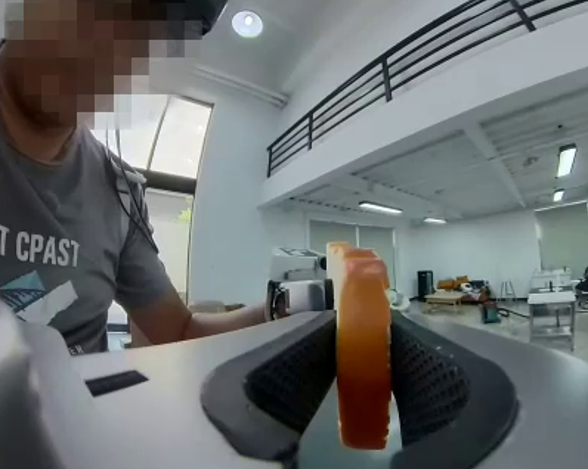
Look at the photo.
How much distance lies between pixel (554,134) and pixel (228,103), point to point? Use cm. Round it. 553cm or so.
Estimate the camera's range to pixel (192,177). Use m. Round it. Somewhere near 4.09m.
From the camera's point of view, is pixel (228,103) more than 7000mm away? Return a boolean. false
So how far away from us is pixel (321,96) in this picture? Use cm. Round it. It's roughly 325cm from the lens.
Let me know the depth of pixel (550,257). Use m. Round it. Close to 3.47m.
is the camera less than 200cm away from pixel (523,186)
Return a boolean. false
